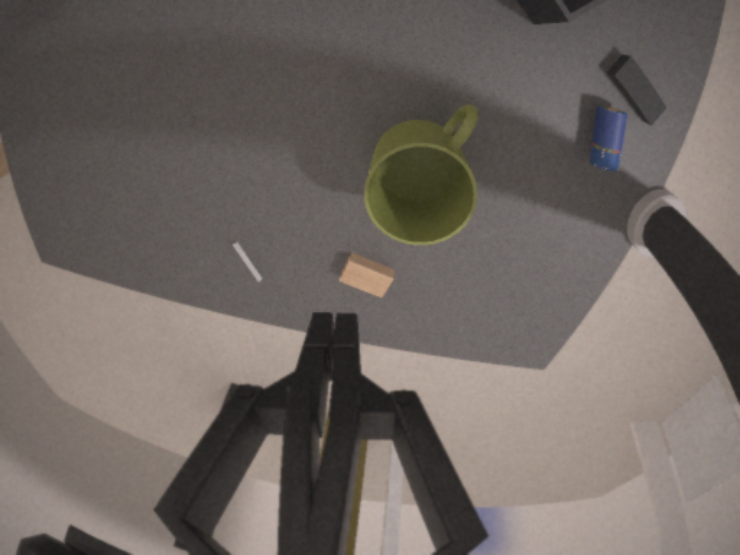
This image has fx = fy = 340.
the mug near (422, 179) depth	33.6 cm
the point at (379, 203) distance from viewpoint	30.8 cm
the block near (367, 275) z distance from camera	40.3 cm
the battery near (607, 138) depth from viewpoint	25.3 cm
the point at (297, 372) distance from viewpoint	9.6 cm
the block near (367, 275) distance from the point at (87, 65)	45.9 cm
